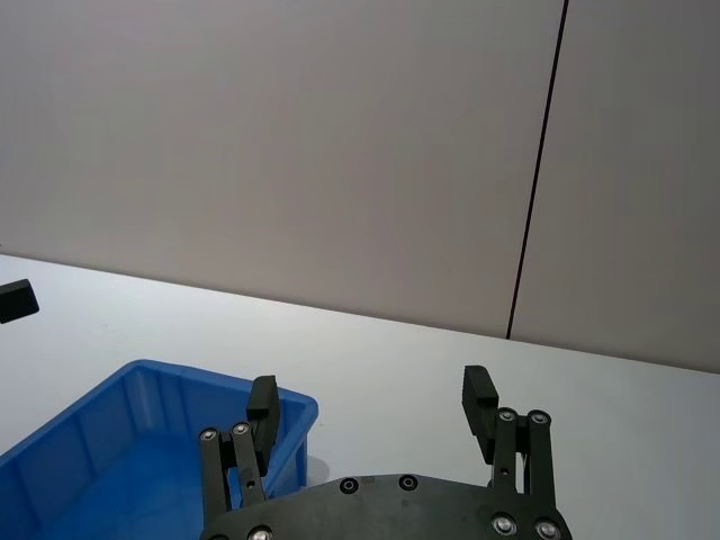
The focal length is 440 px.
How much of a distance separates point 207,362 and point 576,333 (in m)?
0.446

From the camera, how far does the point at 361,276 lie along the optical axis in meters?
0.606

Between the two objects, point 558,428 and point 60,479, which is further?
point 558,428

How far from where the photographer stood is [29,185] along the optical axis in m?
0.713

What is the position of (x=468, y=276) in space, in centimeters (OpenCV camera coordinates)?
(14.0, 0.7, 56.1)

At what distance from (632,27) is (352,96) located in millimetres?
289

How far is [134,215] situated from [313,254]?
0.964 ft

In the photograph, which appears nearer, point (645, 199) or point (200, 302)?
point (645, 199)

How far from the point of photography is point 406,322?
0.610 metres

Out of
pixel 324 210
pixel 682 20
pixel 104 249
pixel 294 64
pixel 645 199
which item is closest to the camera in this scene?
pixel 682 20

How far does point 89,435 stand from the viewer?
34.1 cm

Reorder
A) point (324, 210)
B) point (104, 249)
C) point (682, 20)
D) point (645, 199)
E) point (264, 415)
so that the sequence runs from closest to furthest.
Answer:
point (264, 415), point (682, 20), point (645, 199), point (324, 210), point (104, 249)

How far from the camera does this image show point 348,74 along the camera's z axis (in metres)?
0.515

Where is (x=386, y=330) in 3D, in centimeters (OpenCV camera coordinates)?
(3.7, 7.8, 58.0)

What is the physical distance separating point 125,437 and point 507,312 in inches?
17.39

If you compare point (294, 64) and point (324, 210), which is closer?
point (294, 64)

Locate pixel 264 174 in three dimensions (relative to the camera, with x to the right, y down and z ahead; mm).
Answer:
(-124, -128, 591)

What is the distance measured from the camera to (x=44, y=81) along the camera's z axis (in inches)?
24.77

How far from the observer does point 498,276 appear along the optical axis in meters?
0.549

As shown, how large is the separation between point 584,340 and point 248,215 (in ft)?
1.545

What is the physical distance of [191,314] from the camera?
606 millimetres

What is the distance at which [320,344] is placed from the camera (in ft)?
1.794

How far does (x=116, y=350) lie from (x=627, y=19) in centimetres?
64.8
